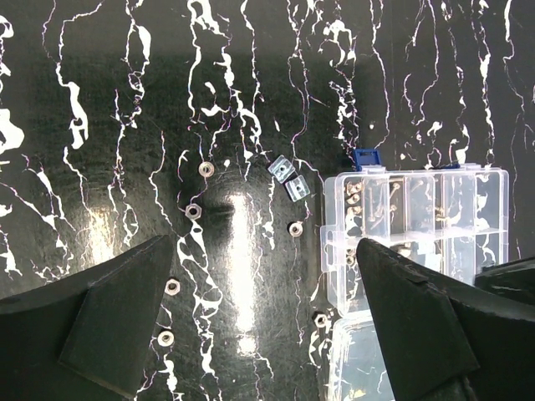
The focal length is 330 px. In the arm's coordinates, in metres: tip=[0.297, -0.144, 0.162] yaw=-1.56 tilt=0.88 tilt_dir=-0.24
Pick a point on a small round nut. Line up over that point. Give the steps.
Small round nut: at (194, 210)
Where the gripper would land: (216, 221)
Error right in the image ≈ -0.020 m
Error up in the image ≈ 0.009 m
Image right, in the arm's axes = (cos(yaw), sin(yaw)) = (cos(-1.56), sin(-1.56)) = (0.011, -1.000)
Image up, in the arm's axes = (-sin(yaw), cos(yaw)) = (1.000, 0.011)
Move = error right × image right + error up × image up = -0.020 × (0.011, -1.000) + 0.009 × (1.000, 0.011) = (0.009, 0.020) m
New position = tip + move = (0.297, -0.144) + (0.009, 0.020) = (0.306, -0.124) m
Length of the move = √(0.009² + 0.020²) = 0.022 m
Already lined up (within 0.02 m)? 0.022 ≥ 0.02, so no
